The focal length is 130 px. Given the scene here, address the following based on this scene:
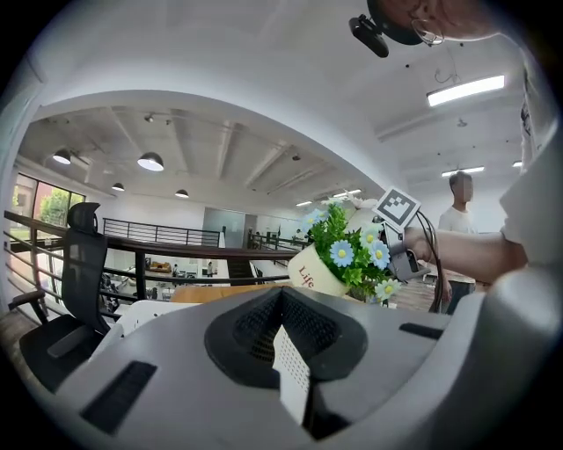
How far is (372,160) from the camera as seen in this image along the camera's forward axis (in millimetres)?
1971

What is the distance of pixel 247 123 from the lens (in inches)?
41.34

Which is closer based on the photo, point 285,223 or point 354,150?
point 354,150

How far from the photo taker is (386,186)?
7.133 ft

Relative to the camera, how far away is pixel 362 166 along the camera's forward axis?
1719mm

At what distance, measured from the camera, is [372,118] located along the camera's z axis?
1959 millimetres

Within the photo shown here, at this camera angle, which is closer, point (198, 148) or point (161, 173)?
point (198, 148)

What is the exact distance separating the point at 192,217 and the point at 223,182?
2.223 metres

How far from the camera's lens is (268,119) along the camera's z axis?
100.8 centimetres

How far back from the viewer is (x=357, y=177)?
1864 millimetres

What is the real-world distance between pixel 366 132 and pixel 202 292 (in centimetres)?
328.3

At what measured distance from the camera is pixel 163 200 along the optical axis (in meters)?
4.695

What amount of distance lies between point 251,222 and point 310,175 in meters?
3.761

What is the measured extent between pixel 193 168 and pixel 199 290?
604.1cm

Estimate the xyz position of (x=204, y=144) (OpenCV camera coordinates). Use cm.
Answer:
(-246.3, -253.0, 352.7)

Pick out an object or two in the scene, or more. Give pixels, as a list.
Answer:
- pot (312, 271)

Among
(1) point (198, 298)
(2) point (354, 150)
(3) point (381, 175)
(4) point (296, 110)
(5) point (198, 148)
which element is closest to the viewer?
(1) point (198, 298)

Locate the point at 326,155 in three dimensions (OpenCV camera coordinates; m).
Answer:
(0.542, -0.823, 1.445)
